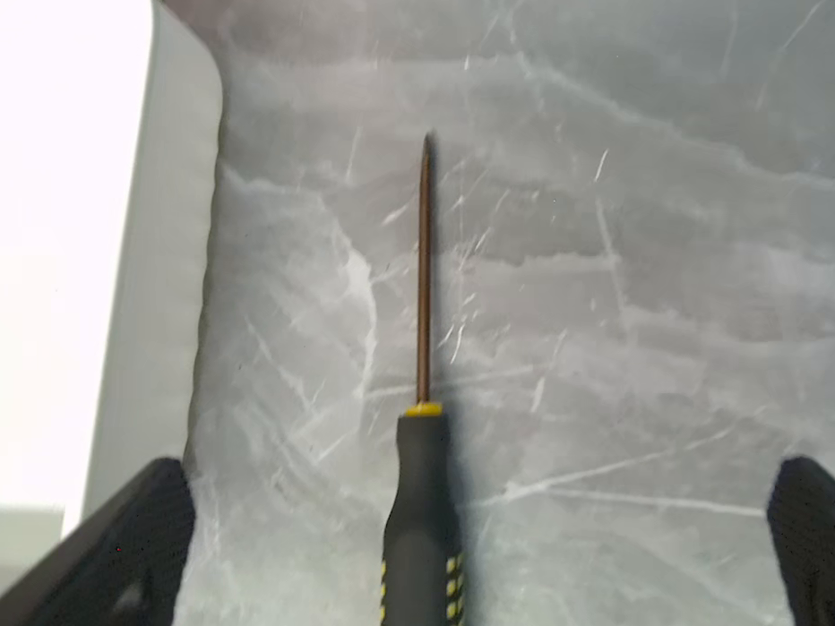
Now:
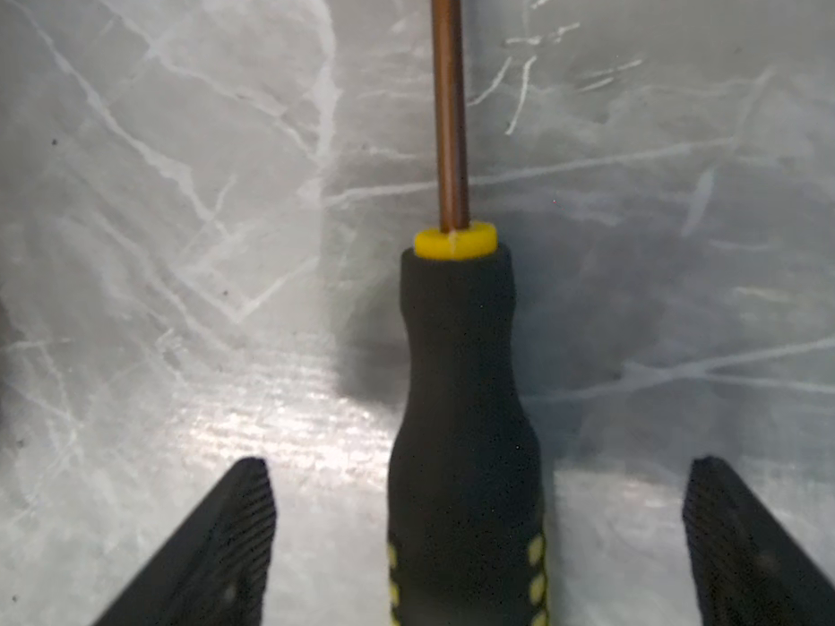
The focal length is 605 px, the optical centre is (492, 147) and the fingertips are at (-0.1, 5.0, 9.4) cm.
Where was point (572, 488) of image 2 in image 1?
[481, 562]
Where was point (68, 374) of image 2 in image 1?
[221, 499]
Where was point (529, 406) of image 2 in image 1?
[459, 510]
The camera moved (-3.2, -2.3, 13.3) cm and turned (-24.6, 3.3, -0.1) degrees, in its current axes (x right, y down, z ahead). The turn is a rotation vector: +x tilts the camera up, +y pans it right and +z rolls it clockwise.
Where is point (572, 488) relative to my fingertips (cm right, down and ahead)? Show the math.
Match in image 1: (481, 562)
Lens distortion: small
Corrected for the turn = (481, 562) rotated by (24.6, -3.3, 0.1) degrees = (450, 252)
Shift in y = 252 - 488 = -236 px
Pixels from centre = 252 - 147 = 105 px
Depth = (focal length · move down - pixels from centre · move ahead) / shift = (605 · (-2.3) - 105 · 13.3) / (-236) = (-1391.5 - 1396.5) / (-236) = -2788 / (-236) = 11.8 cm
Right of the camera ≈ 1.6 cm
Down from the camera ≈ 6.3 cm
From the fingertips = (right, down, depth) - fingertips = (1.6, 6.3, 11.8) - (-0.1, 5.0, 9.4) = (1.7, 1.3, 2.4) cm
Would closing now pinch that exact spot? no
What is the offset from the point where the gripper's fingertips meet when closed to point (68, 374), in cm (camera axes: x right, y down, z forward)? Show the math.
Match in image 1: (221, 499)
Lens distortion: small, but non-square pixels can throw off triangulation
Depth by eye ≈ 12.0 cm
Right of the camera ≈ -8.4 cm
Down from the camera ≈ 4.2 cm
From the fingertips = (right, down, depth) - fingertips = (-8.4, 4.2, 12.0) - (-0.1, 5.0, 9.4) = (-8.3, -0.8, 2.6) cm
Would closing now pinch that exact spot? no
